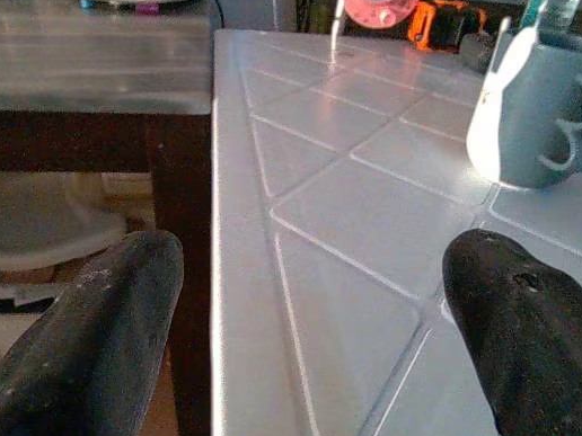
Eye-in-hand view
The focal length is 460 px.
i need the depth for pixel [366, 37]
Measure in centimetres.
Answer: About 70.5 cm.
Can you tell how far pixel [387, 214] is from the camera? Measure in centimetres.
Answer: About 27.4 cm.
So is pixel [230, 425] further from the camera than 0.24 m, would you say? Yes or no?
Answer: No.
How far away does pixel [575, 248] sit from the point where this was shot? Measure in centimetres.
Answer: About 26.3 cm.
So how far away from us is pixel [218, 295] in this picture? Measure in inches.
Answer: About 8.2 in.
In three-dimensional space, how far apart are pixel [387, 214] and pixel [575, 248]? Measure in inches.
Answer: About 4.3 in.
